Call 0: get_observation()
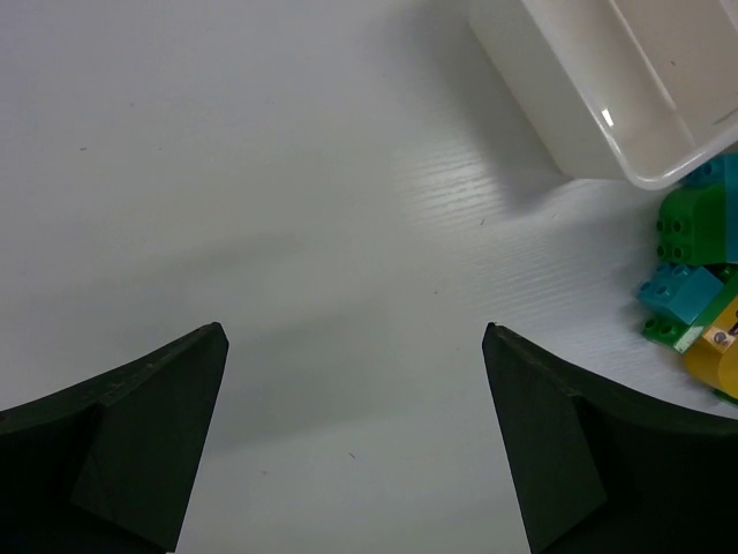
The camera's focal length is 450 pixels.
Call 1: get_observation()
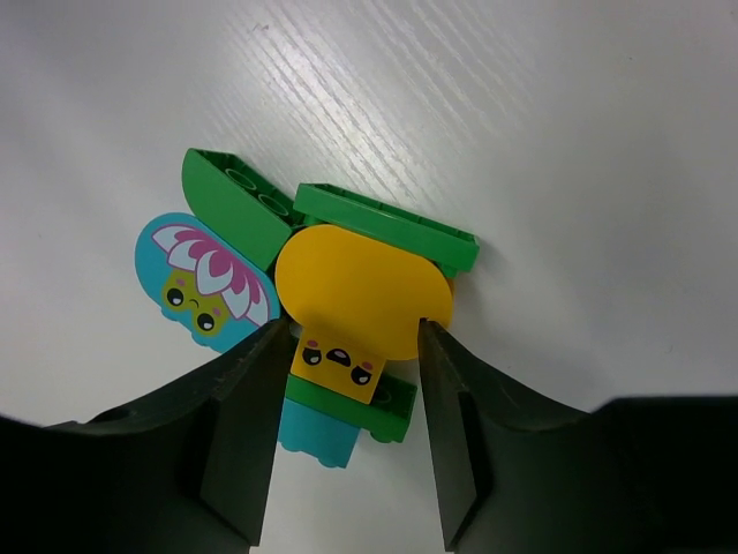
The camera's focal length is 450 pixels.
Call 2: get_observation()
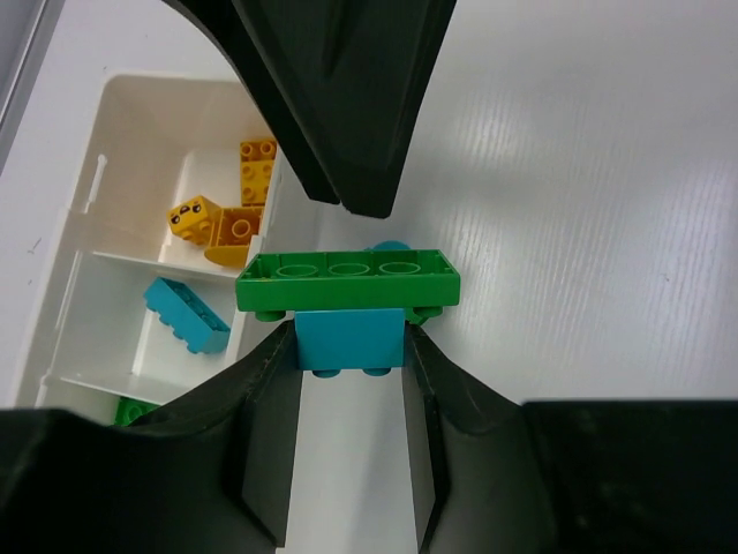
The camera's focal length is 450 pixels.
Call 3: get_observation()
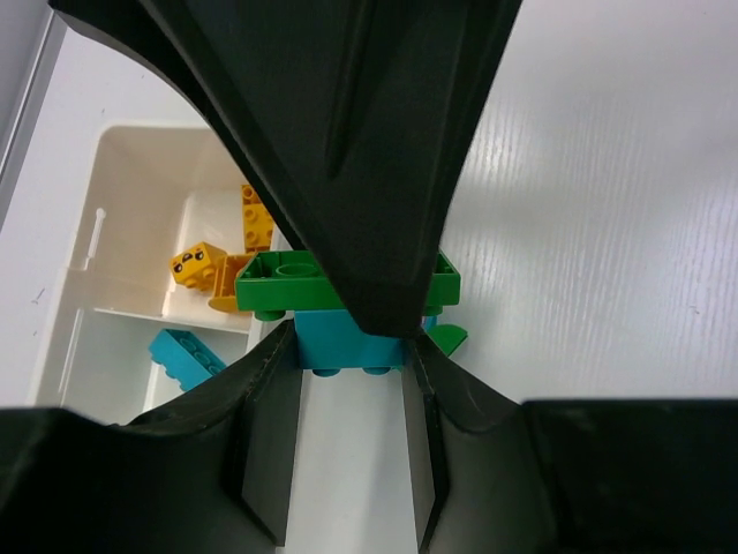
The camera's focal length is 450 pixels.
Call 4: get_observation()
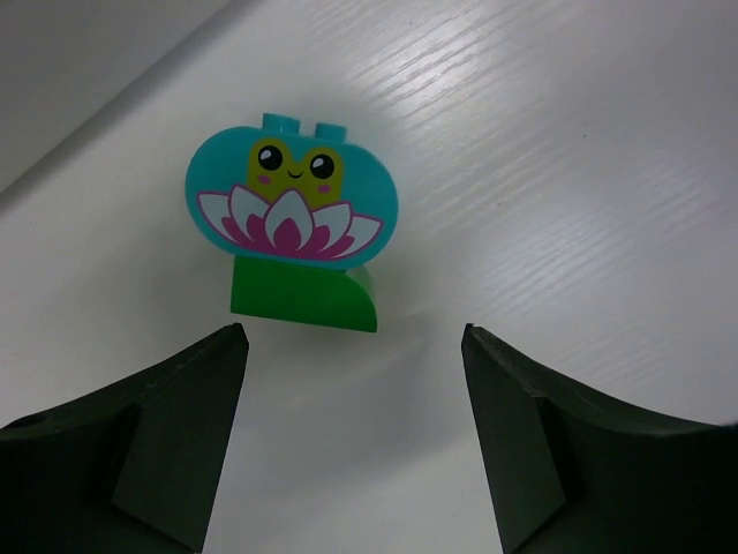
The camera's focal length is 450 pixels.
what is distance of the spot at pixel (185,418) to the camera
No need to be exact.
Maybe 4 inches.
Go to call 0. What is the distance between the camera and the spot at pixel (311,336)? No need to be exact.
I'd say 12 inches.
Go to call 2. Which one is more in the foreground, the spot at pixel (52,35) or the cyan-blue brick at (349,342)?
Should be the cyan-blue brick at (349,342).
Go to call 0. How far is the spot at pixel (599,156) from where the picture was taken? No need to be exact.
The spot at pixel (599,156) sits about 8 inches away.
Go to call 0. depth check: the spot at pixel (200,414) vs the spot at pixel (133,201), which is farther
It's the spot at pixel (133,201).
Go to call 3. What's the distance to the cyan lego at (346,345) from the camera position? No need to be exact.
About 5 inches from the camera.
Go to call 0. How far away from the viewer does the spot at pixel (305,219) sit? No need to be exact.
Maybe 11 inches.
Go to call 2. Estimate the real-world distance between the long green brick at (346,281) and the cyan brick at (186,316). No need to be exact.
I'd say 9 inches.
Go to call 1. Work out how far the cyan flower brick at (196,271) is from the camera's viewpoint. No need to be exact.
Approximately 7 inches.
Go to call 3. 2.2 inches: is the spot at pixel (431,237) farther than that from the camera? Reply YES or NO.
YES
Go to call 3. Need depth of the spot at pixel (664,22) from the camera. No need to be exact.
About 12 inches from the camera.
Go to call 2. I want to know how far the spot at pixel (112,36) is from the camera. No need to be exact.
Depth: 17 inches.
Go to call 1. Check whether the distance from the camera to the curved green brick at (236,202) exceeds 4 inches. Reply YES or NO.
YES
